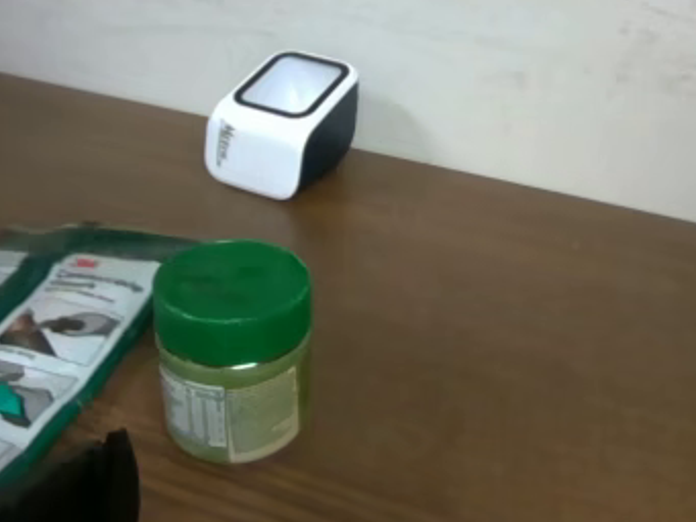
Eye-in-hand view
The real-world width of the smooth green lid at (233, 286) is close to 6.2 centimeters.
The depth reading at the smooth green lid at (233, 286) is 28.0 centimeters.
